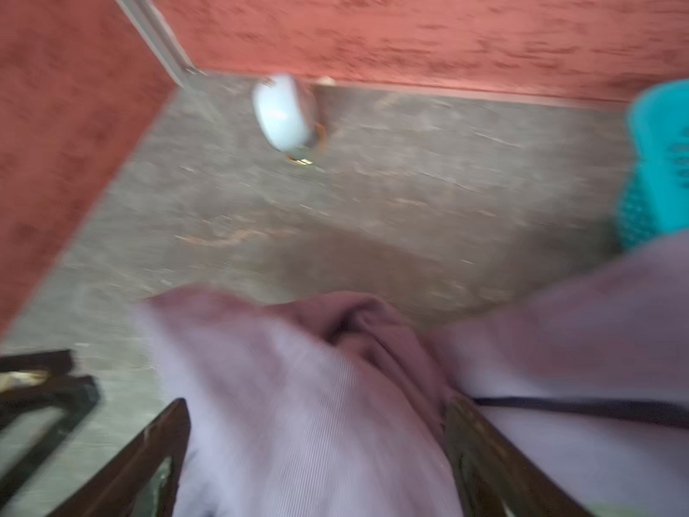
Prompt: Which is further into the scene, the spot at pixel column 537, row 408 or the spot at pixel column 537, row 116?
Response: the spot at pixel column 537, row 116

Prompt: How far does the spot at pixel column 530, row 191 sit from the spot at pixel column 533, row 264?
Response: 79 mm

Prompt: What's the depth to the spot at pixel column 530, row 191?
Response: 336 mm

